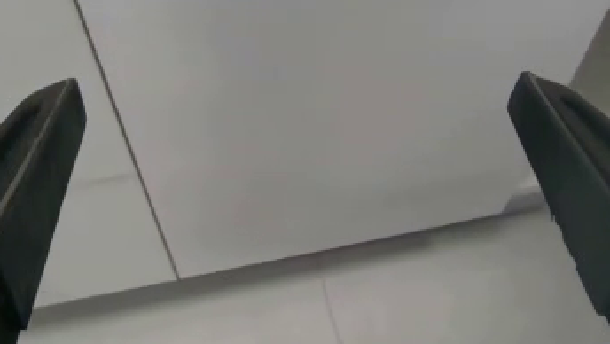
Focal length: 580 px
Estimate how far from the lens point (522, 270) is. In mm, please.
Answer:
Roughly 787 mm.
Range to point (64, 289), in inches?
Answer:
Approximately 23.8 in.
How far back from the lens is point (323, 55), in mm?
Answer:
Point (323, 55) sits about 414 mm away.
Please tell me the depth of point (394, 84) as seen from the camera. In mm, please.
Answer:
Estimated at 464 mm.
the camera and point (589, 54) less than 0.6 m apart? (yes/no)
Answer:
No.
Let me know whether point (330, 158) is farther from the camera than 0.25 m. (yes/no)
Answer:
Yes.
